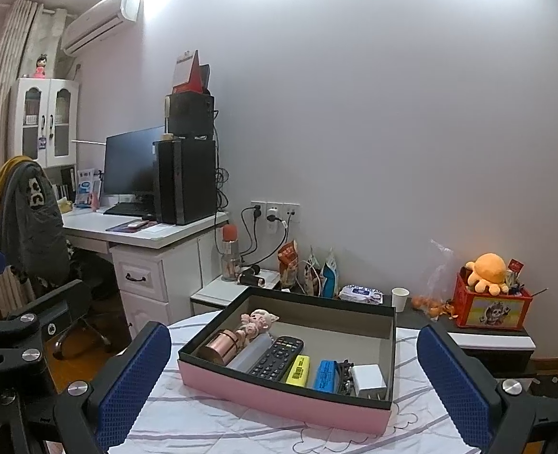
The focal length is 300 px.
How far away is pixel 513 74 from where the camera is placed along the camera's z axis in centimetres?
88.9

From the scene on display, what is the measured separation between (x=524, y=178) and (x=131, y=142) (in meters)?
2.004

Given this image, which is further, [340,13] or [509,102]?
[340,13]

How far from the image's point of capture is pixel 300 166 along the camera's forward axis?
1.341m

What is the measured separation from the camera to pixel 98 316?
164.5cm

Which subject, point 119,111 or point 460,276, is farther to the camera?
point 119,111

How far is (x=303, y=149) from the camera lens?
4.326 feet

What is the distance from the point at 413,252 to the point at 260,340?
1000 millimetres

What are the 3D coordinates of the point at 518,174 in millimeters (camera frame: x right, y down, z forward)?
(1058, -250, 976)

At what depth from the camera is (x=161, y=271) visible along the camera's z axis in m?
1.053

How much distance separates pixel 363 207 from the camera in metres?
1.269

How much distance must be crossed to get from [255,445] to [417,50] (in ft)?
4.739

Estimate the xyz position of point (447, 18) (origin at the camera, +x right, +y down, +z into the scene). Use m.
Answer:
(0.760, -0.981, 0.945)

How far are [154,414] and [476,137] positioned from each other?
1396 mm

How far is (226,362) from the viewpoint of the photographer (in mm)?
389

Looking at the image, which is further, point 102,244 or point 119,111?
point 119,111

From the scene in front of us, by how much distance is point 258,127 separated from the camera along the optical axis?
1373 mm

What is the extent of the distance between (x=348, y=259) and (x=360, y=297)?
190 mm

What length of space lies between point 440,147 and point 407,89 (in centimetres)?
29.3

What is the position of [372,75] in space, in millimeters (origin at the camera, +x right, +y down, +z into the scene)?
(403, -676, 1141)

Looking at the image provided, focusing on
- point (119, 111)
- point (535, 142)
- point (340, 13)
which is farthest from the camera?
point (119, 111)

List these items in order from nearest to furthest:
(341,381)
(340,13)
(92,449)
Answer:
(92,449) < (341,381) < (340,13)

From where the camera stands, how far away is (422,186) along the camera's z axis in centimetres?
115.7
